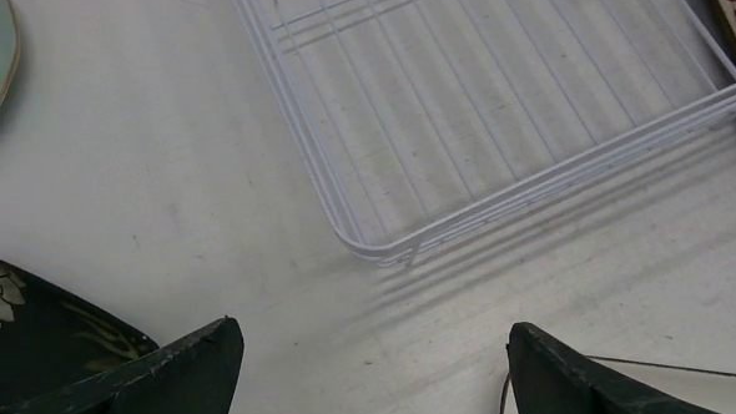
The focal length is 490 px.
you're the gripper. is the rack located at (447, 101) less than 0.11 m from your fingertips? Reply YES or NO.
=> NO
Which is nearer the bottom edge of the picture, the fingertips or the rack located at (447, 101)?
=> the fingertips
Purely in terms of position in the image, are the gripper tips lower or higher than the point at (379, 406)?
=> higher
